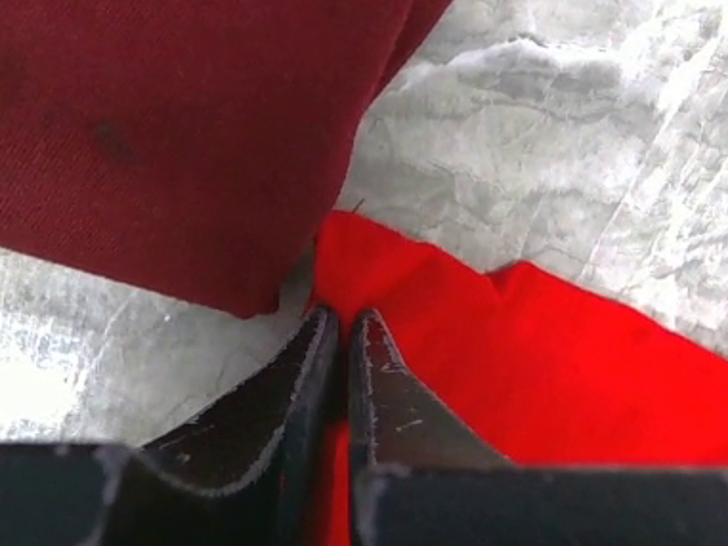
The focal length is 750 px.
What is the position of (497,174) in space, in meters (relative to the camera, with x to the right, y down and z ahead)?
(0.030, -0.022, 0.168)

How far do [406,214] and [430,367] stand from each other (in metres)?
0.04

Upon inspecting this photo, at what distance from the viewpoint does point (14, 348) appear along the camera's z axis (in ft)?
0.50

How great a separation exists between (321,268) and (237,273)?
21 millimetres

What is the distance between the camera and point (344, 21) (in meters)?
0.13

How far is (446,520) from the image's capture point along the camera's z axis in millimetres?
32

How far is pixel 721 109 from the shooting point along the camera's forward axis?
0.18m

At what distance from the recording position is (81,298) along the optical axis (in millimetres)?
154

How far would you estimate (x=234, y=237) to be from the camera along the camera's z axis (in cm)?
13.7

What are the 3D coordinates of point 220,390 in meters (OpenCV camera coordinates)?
(-0.031, 0.025, 0.165)

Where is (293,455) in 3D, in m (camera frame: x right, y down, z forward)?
(-0.007, 0.019, 0.081)

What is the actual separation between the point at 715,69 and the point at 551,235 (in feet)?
0.19

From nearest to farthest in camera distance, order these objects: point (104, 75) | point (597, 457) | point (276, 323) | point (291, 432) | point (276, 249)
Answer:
point (291, 432), point (104, 75), point (276, 249), point (276, 323), point (597, 457)

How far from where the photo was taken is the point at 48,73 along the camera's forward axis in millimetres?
117

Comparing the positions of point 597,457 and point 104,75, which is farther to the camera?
point 597,457

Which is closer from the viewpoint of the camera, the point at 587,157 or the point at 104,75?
the point at 104,75

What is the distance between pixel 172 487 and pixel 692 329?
0.17 meters

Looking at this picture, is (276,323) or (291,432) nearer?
(291,432)

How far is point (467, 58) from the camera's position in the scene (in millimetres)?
160

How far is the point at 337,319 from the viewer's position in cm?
13.9

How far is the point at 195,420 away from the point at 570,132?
0.12 meters

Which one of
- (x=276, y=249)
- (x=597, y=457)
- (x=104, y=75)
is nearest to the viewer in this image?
(x=104, y=75)

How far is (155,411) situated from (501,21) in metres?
0.11
